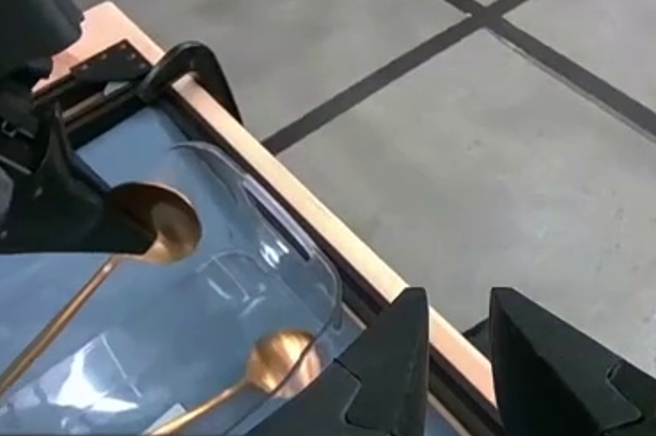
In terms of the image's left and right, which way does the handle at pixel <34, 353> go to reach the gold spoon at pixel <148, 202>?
Right
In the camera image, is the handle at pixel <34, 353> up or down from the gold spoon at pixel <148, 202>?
Down
